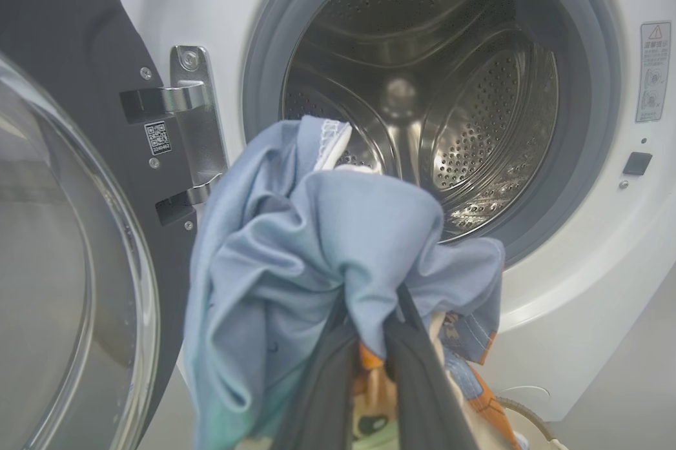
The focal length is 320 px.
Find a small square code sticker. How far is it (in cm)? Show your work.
Location: (157, 136)
Edges: (153, 122), (162, 153)
Apparent span = sqrt((162 - 153)^2 + (153 - 122)^2) = 32 px
True span ≈ 2.1 cm
Depth = focal length * true span / apparent span = 320 * 2.1 / 32 = 21.0 cm
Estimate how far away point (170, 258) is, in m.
0.24
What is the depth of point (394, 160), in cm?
64.6
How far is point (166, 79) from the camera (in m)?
0.24
